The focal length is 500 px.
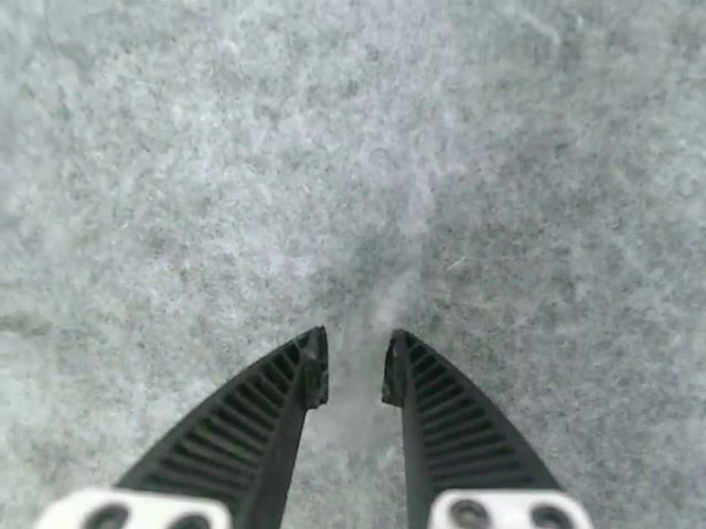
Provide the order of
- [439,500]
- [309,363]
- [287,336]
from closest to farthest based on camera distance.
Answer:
[439,500] < [309,363] < [287,336]

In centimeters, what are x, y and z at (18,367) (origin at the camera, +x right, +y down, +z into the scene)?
(-9.6, 3.2, 14.6)

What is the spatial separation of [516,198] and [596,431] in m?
0.064

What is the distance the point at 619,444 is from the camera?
0.429 feet

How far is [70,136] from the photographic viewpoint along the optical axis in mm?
145

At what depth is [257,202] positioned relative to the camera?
141 mm

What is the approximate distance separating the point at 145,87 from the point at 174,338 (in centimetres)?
7.2

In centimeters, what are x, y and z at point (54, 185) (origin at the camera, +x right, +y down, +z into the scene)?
(-8.5, -2.1, 14.5)

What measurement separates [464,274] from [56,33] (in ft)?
0.441

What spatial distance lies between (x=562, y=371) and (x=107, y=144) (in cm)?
14.0

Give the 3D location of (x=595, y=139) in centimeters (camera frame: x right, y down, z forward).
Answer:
(6.4, -3.1, 13.0)

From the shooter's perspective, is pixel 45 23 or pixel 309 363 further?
pixel 45 23

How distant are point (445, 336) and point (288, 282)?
0.045 meters

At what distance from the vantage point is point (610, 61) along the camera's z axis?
129 millimetres

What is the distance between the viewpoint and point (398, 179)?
0.446ft

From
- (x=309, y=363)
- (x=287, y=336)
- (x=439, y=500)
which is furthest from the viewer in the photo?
(x=287, y=336)

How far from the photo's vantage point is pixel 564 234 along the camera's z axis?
132 mm

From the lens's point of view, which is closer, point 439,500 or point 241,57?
point 439,500

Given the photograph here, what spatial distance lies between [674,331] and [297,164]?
4.26 inches

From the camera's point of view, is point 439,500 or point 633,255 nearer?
point 439,500

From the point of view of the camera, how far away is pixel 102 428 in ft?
0.474

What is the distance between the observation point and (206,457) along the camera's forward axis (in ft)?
0.275

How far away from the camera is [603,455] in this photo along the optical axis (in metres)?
0.131
